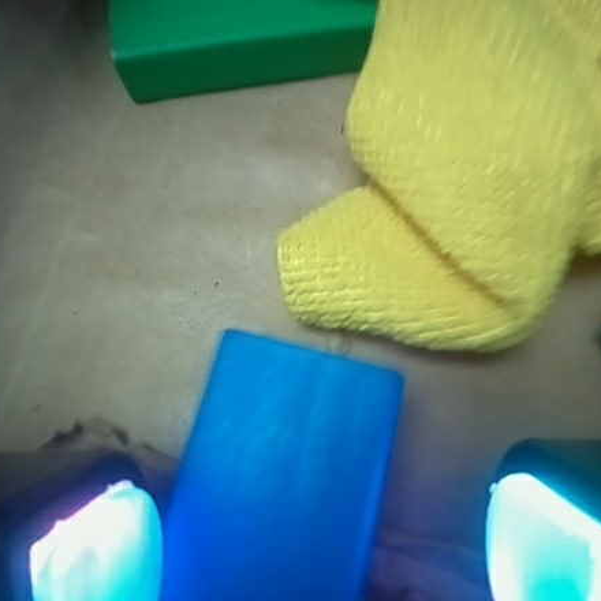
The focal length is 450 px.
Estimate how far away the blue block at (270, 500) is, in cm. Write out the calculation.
Physical size ≈ 2.9 cm
Endpoints: (177, 482), (376, 522)
Apparent size = sqrt((376 - 177)^2 + (522 - 482)^2) = 203 px
Depth = focal length * physical size / apparent size = 450 * 2.9 / 203 = 6.4 cm
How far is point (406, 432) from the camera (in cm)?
8.4
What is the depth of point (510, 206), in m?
0.072
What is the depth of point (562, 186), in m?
0.068
